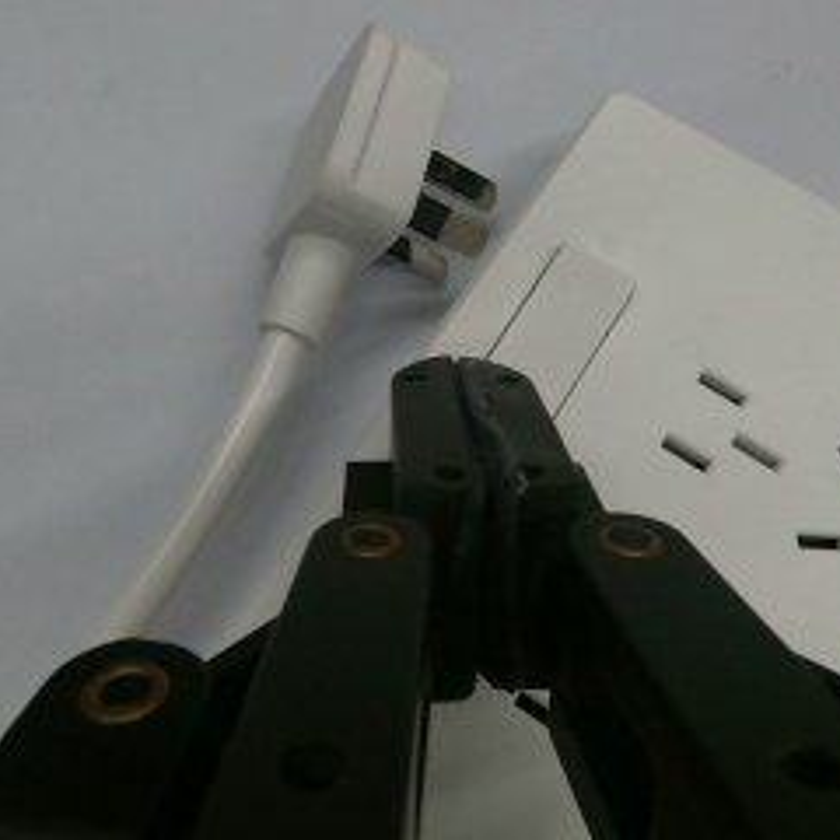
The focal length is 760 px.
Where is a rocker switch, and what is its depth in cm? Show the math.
Pixel: (561, 323)
Opposite edges: (523, 303), (594, 348)
Apparent size = sqrt((594 - 523)^2 + (348 - 303)^2) = 84 px
Real size ≈ 1.3 cm
Distance from the camera = focal length * real size / apparent size = 760 * 1.3 / 84 = 11.8 cm
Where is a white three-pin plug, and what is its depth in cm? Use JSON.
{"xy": [369, 148], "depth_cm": 11.9}
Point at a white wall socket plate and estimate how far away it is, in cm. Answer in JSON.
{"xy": [778, 351], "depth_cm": 12.1}
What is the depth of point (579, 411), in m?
0.117
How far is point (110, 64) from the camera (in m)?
0.163
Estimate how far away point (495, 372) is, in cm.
10.5
